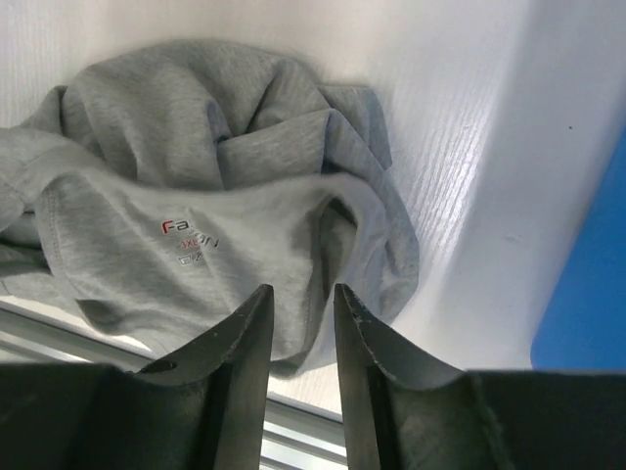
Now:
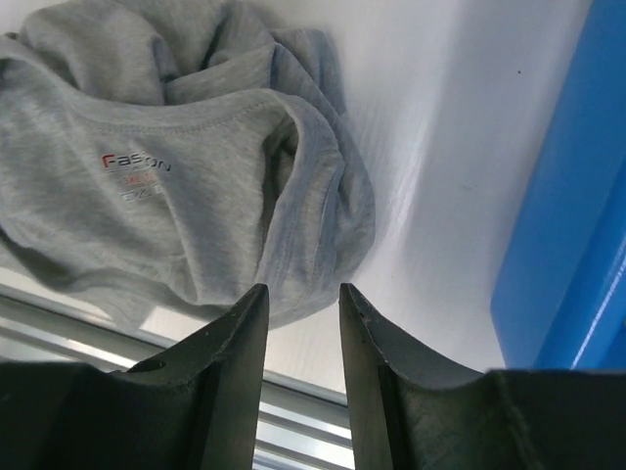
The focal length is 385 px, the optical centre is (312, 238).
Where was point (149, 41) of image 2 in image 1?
[203, 107]
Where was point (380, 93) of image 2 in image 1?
[428, 146]
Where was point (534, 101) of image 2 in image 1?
[585, 156]
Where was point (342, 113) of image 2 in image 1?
[389, 166]
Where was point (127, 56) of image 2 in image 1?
[181, 119]
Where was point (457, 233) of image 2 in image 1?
[499, 281]
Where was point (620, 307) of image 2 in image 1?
out of view
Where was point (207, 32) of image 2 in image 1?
[258, 91]
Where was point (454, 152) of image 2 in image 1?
[500, 204]
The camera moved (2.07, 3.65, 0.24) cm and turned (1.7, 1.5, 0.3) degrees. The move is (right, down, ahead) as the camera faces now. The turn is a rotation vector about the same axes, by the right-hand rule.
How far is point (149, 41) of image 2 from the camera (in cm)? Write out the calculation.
Same point in image 1: (203, 107)
Lens distortion: small
With the camera's turn undone = (203, 107) rotated by (-1.7, -1.5, -0.3) degrees = (192, 119)
Disparity in y = 119 - 41 = 78 px
Pixels from centre = 119 - 238 = -119 px
Depth = (focal length · move down - pixels from centre · move ahead) / disparity = (385 · 3.65 - (-119) · 0.24) / 78 = (1405.25 - (-28.56)) / 78 = 1433.81 / 78 = 18.4 cm
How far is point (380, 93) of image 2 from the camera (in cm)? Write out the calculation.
Same point in image 1: (428, 146)
Lens distortion: small
With the camera's turn undone = (428, 146) rotated by (-1.7, -1.5, -0.3) degrees = (416, 158)
Disparity in y = 158 - 93 = 65 px
Pixels from centre = 158 - 238 = -80 px
Depth = (focal length · move down - pixels from centre · move ahead) / disparity = (385 · 3.65 - (-80) · 0.24) / 65 = (1405.25 - (-19.2)) / 65 = 1424.45 / 65 = 21.9 cm
